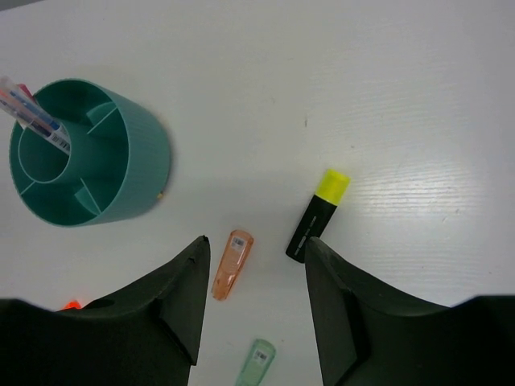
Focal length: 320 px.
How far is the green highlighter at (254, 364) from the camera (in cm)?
36.4
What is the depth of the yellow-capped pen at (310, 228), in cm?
34.0
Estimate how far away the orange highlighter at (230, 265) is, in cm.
37.7
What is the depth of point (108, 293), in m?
0.412
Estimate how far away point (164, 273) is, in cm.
9.8
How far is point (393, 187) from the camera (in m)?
0.329
